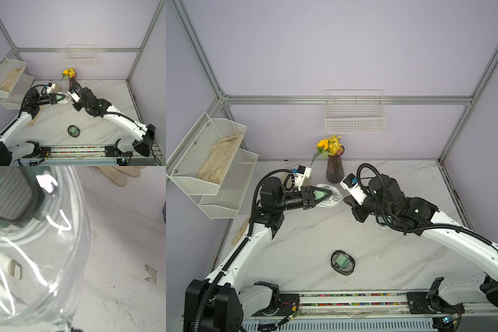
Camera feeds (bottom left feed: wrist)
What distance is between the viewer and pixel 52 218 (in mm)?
96

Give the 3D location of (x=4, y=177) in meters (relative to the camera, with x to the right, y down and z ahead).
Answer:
(-0.031, -0.027, 0.087)

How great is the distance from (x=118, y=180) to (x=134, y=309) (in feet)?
0.848

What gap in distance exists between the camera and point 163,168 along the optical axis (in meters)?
0.544

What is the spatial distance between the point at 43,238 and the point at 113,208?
1.317 ft

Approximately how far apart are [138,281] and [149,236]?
91mm

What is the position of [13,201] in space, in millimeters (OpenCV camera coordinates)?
(-28, -18, 88)

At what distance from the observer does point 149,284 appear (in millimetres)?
431

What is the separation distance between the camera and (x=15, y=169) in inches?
3.40

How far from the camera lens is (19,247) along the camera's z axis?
10.3 cm

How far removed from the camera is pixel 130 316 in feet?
1.331

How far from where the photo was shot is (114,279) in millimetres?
426

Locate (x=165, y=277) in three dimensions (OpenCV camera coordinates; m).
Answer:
(0.147, 0.044, 0.440)

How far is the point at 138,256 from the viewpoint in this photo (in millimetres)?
449

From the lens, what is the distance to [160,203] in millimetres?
504
